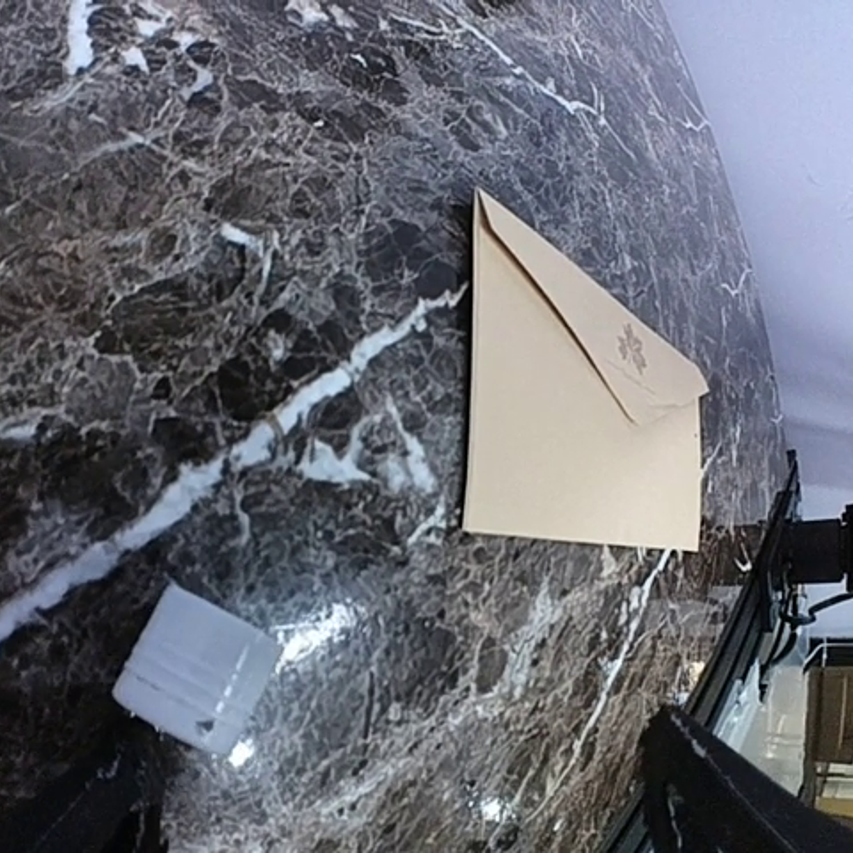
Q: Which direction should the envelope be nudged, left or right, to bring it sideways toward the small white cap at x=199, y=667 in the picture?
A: left
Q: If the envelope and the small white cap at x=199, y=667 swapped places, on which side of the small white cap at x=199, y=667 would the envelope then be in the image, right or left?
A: left
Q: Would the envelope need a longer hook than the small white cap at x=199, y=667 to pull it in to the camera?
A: yes
